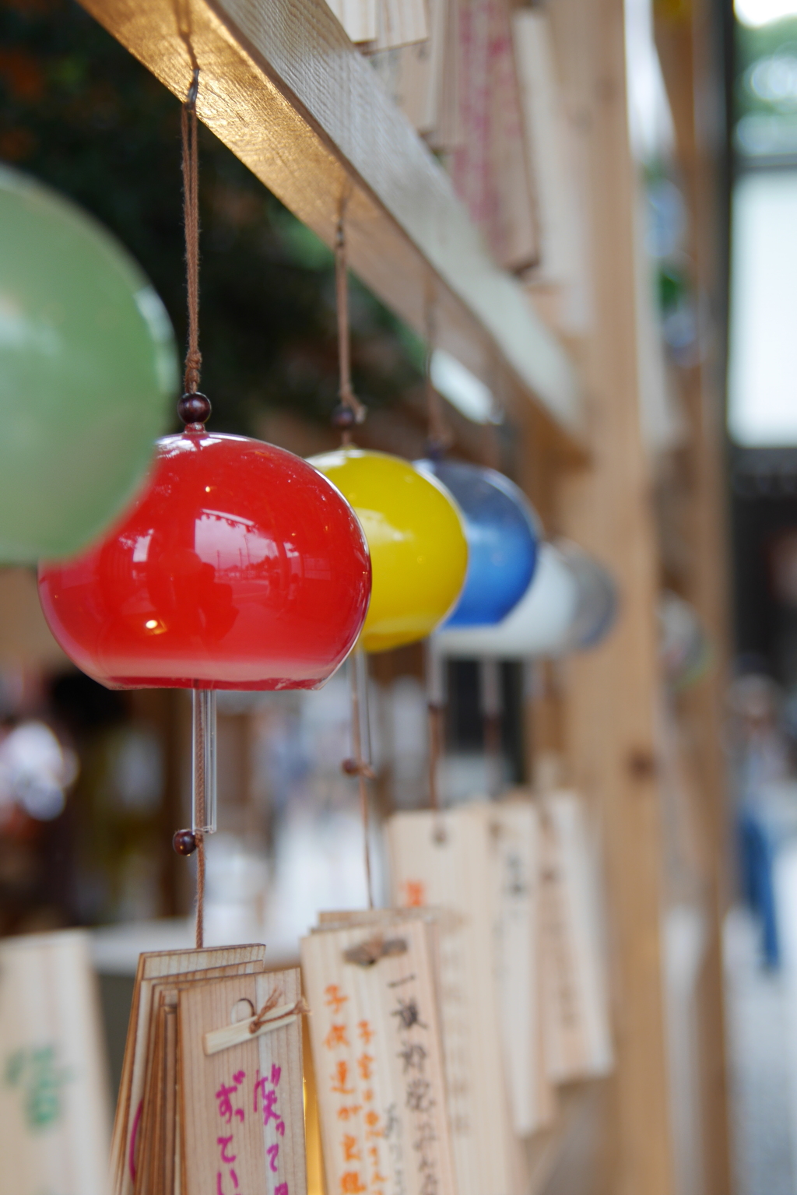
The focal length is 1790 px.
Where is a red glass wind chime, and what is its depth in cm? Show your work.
Pixel: (213, 565)
Edge pixels: (195, 69), (201, 942)
Span in the image = √((201 - 195)² + (942 - 69)²) = 873 px
Actual span ≈ 20.3 cm
Distance from the camera = focal length · actual span / span in the image = 1790 · 20.3 / 873 = 41.6 cm
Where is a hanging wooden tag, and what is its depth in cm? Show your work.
Pixel: (520, 962)
Edge pixels: (513, 799), (529, 1134)
Span in the image = √((529 - 513)² + (1134 - 799)²) = 335 px
Actual span ≈ 13.4 cm
Distance from the camera = focal length · actual span / span in the image = 1790 · 13.4 / 335 = 71.6 cm
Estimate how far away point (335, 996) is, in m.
0.510
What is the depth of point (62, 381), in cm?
34.7
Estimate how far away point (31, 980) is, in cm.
49.6
